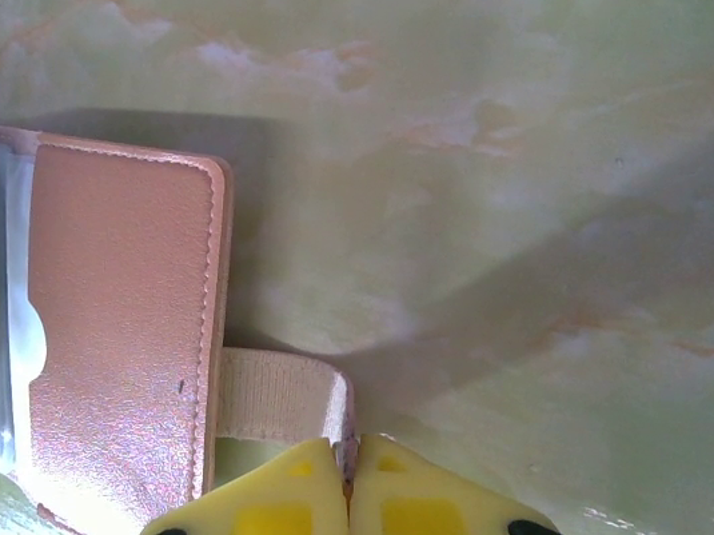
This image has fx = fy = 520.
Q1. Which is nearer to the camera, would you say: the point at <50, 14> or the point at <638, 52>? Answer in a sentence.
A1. In the depth comparison of the point at <50, 14> and the point at <638, 52>, the closer one is the point at <638, 52>.

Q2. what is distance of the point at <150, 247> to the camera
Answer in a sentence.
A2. The point at <150, 247> has a depth from the camera of 10.9 cm.

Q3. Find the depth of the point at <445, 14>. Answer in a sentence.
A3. The distance between the lens and the point at <445, 14> is 9.5 cm.

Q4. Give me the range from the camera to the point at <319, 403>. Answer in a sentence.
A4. The camera sees the point at <319, 403> at a depth of 11.2 cm.

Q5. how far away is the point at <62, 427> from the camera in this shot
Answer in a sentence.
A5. The z-distance from the camera to the point at <62, 427> is 12.7 cm.

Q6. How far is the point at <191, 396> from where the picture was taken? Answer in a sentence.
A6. From where the picture was taken, the point at <191, 396> is about 11.1 cm away.

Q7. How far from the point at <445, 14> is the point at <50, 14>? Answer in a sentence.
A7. The vector from the point at <50, 14> to the point at <445, 14> has a length of 10.2 cm.

